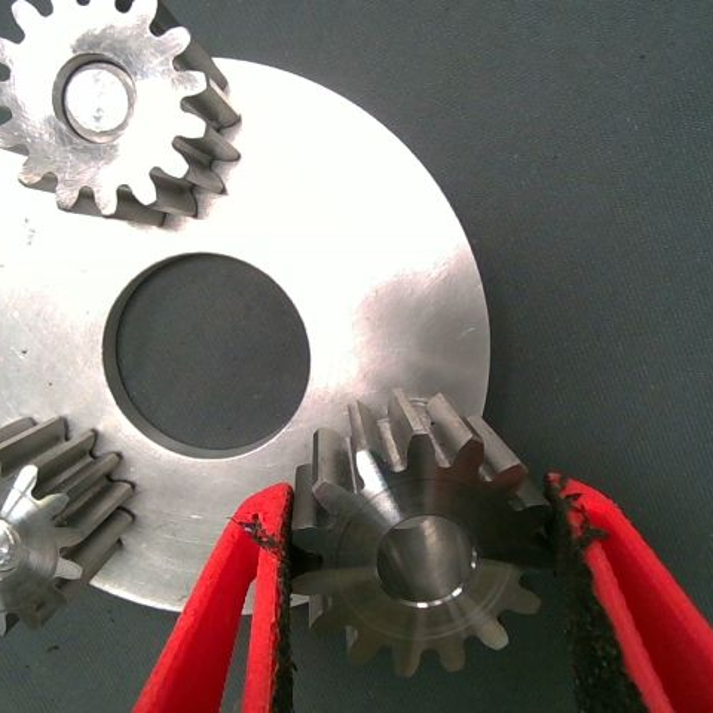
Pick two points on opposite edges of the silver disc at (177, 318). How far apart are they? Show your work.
True size ≈ 11.4 cm
Edge pixels: (30, 415), (418, 161)
Size in pixels = sqrt((418 - 30)^2 + (415 - 161)^2) = 464 px
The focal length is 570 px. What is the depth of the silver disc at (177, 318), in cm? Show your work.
Distance = focal length * true size / size in pixels = 570 * 11.4 / 464 = 14.0 cm
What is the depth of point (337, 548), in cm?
8.7
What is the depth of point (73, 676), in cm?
16.3
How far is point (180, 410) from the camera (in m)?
0.149
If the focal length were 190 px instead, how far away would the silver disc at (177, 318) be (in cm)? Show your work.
Distance = focal length * true size / size in pixels = 190 * 11.4 / 464 = 4.7 cm
